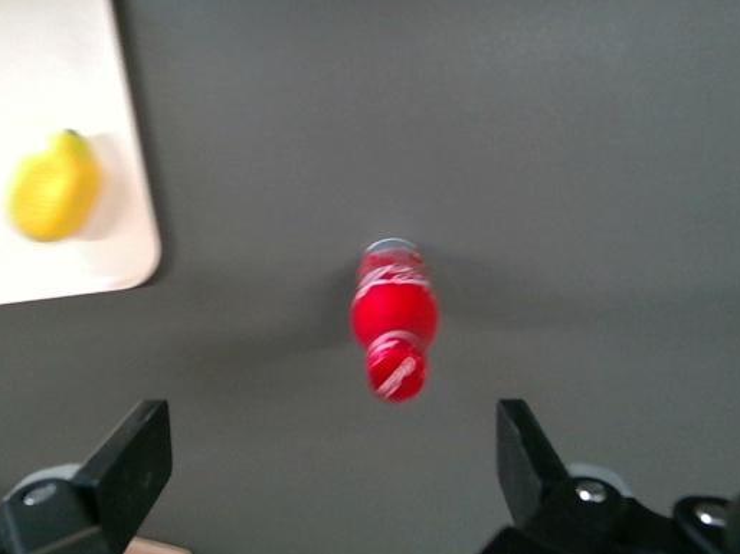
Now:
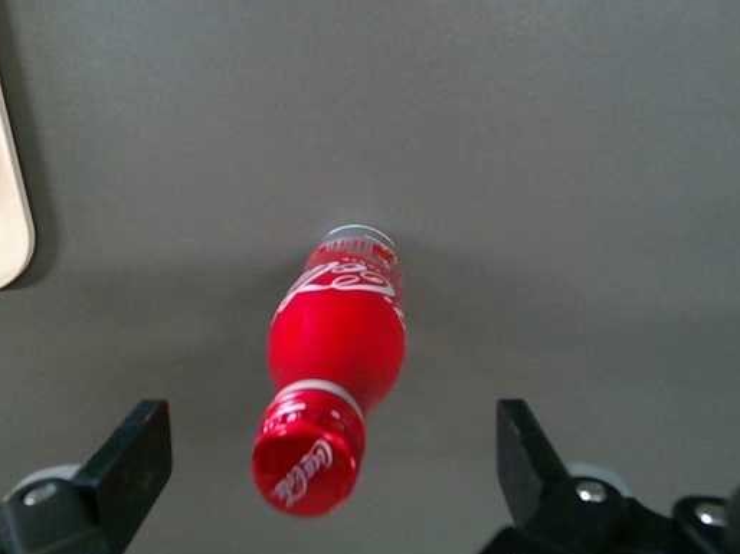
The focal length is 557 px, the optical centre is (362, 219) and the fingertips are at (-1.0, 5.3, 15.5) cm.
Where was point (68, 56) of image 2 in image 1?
[186, 119]
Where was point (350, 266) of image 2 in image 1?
[400, 268]
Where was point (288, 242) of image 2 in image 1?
[343, 252]
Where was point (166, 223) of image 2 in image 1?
[255, 238]
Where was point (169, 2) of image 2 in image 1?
[259, 81]
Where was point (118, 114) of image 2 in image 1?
[222, 160]
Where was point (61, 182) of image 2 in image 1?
[179, 208]
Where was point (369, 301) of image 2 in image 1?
[415, 290]
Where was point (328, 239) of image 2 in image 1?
[374, 249]
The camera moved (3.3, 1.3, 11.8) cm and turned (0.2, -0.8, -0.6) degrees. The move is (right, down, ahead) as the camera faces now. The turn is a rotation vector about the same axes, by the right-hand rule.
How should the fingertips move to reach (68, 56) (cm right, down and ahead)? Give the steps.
Match in image 1: (186, 119)
Lens distortion: small
Corrected for the turn = (186, 119) rotated by (-0.2, 0.8, 0.6) degrees = (196, 120)
Disparity in x = 196 − 68 = 128 px
Pixels from centre = 196 − 362 = -166 px
Depth = (focal length × move right − pixels from centre × move ahead) ÷ disparity = (557 × 3.3 − (-166) × 11.8) ÷ 128 = (1838.1 − (-1958.8)) ÷ 128 = 3796.9 ÷ 128 = 29.7 cm
Right of the camera ≈ -15.8 cm
Down from the camera ≈ -8.8 cm
From the fingertips = (right, down, depth) − fingertips = (-15.8, -8.8, 29.7) − (-1.0, 5.3, 15.5) = (-14.8, -14.1, 14.2) cm
Would the fingertips close on that exact spot? no
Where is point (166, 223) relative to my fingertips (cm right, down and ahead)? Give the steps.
Match in image 1: (255, 238)
Lens distortion: small
Corrected for the turn = (255, 238) rotated by (-0.2, 0.8, 0.6) degrees = (263, 239)
Disparity in x = 263 − 166 = 97 px
Pixels from centre = 263 − 362 = -99 px
Depth = (focal length × move right − pixels from centre × move ahead) ÷ disparity = (557 × 3.3 − (-99) × 11.8) ÷ 97 = (1838.1 − (-1168.2)) ÷ 97 = 3006.3 ÷ 97 = 31.0 cm
Right of the camera = (x − centre x) × depth ÷ focal length = (166 − 362) × 31.0 ÷ 557 = -10.9 cm
Down from the camera = (y − centre y) × depth ÷ focal length = (223 − 219) × 31.0 ÷ 557 = 0.2 cm
From the fingertips = (right, down, depth) − fingertips = (-10.9, 0.2, 31.0) − (-1.0, 5.3, 15.5) = (-9.9, -5.1, 15.5) cm
Would the fingertips close on that exact spot? no
